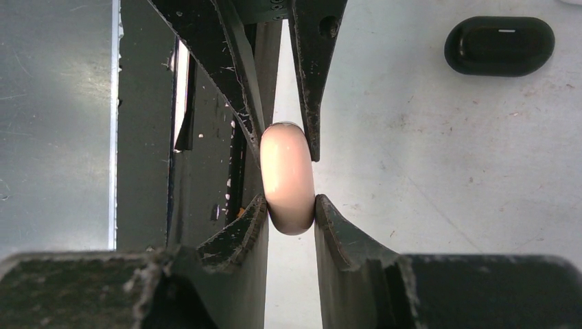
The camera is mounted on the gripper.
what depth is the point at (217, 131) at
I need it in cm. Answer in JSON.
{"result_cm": 27}
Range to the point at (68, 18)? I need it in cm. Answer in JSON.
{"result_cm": 28}
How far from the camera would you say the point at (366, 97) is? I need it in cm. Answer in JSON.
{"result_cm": 24}
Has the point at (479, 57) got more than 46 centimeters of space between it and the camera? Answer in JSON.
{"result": false}
